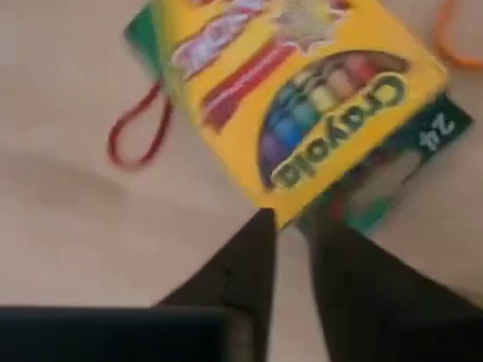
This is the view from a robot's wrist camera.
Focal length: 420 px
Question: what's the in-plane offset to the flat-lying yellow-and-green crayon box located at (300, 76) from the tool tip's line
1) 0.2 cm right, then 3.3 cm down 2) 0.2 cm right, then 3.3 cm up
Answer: 2) 0.2 cm right, then 3.3 cm up

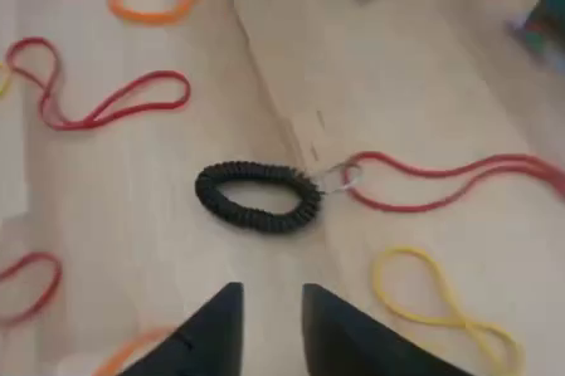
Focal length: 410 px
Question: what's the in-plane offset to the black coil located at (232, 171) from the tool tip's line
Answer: 1.5 cm left, then 1.2 cm up

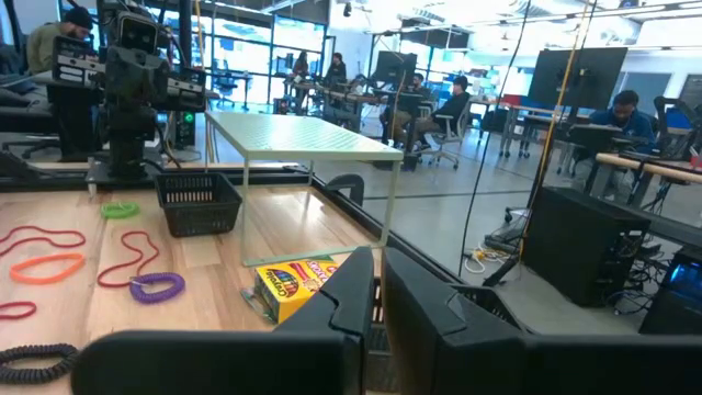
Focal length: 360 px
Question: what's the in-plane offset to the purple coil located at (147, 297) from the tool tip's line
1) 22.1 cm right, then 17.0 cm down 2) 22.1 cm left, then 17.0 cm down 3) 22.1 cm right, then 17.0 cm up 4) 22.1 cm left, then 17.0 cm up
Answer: 2) 22.1 cm left, then 17.0 cm down

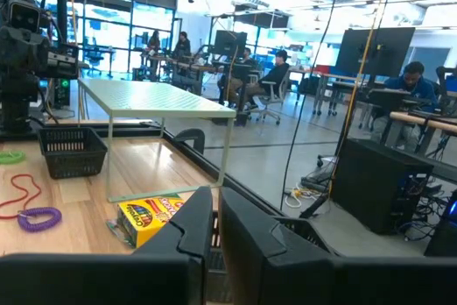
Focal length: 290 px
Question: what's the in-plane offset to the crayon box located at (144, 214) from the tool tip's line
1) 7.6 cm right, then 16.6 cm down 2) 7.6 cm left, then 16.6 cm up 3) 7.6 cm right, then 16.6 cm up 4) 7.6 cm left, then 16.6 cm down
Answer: 4) 7.6 cm left, then 16.6 cm down

